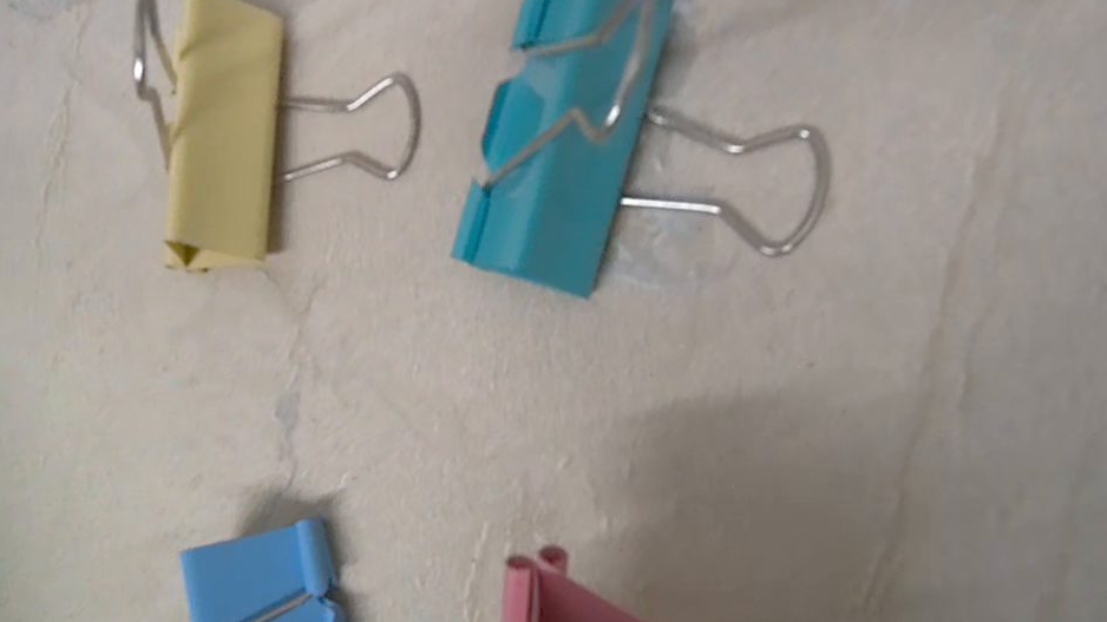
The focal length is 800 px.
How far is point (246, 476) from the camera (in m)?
0.176
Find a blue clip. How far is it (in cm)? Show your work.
Position in the image: (569, 111)
Edges: (497, 89), (828, 183)
Size in the image = √((828 − 497)² + (183 − 89)²) = 344 px
Real size ≈ 6.0 cm
Depth = focal length × real size / size in the image = 800 × 6.0 / 344 = 14.0 cm
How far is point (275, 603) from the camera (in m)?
0.157
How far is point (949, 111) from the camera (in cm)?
12.4
